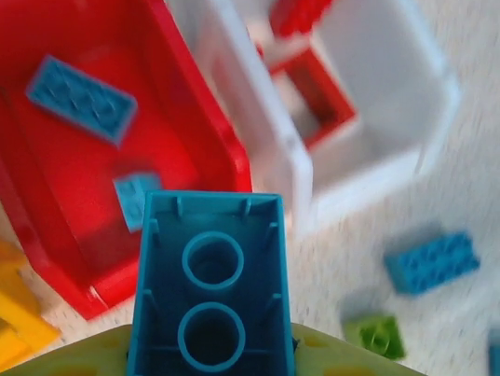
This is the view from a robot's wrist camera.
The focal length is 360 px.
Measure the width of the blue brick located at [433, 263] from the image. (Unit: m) 0.031 metres
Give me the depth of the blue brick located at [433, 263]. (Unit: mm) 266 millimetres
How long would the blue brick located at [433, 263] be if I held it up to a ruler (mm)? 64 millimetres
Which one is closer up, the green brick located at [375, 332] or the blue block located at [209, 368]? The blue block
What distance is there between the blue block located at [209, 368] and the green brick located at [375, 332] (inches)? 8.7 inches
